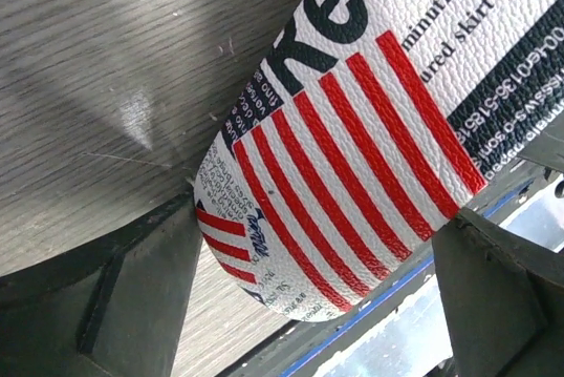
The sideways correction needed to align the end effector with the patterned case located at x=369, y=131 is 0.5 in right.
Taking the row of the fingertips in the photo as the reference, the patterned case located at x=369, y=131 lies above it.
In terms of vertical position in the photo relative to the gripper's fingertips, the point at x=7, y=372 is further down.
